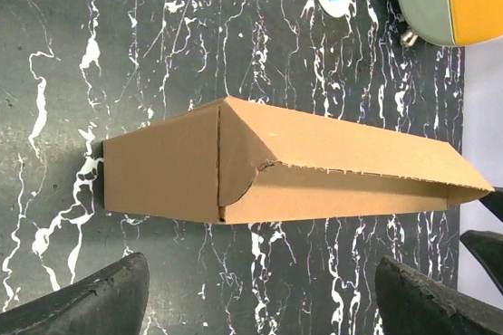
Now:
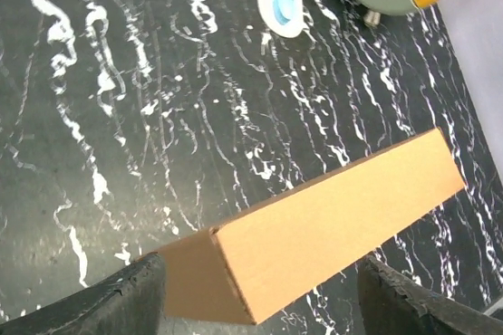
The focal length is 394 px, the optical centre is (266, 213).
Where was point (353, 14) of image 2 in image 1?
[393, 28]
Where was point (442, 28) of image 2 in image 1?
[461, 82]
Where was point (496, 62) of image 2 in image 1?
[495, 133]
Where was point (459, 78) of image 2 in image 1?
[458, 133]
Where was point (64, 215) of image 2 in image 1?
[41, 63]
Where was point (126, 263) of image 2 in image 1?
[87, 144]
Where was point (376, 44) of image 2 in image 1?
[402, 65]
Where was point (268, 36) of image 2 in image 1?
[312, 3]
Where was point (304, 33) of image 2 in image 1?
[344, 18]
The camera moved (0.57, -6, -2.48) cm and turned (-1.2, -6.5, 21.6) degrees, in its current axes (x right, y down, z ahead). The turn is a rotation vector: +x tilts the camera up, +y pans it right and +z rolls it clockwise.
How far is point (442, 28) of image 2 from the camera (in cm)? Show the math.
In image 1: (461, 82)
Lens distortion: small
Corrected for the turn = (461, 82) rotated by (1.2, 6.5, -21.6) degrees = (452, -11)
Disparity in y = -11 - 28 = -39 px
Pixels from centre = -11 - 213 = -224 px
Depth = (focal length × move down - pixels from centre × move ahead) / disparity = (394 × (-6) - (-224) × (-2.48)) / (-39) = (-2364 - 555.52) / (-39) = -2919.52 / (-39) = 74.9 cm
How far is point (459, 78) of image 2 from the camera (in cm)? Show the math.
In image 1: (458, 133)
Lens distortion: small
Corrected for the turn = (458, 133) rotated by (1.2, 6.5, -21.6) degrees = (468, 41)
Disparity in y = 41 - 78 = -37 px
Pixels from centre = 41 - 213 = -172 px
Depth = (focal length × move down - pixels from centre × move ahead) / disparity = (394 × (-6) - (-172) × (-2.48)) / (-37) = (-2364 - 426.56) / (-37) = -2790.56 / (-37) = 75.4 cm
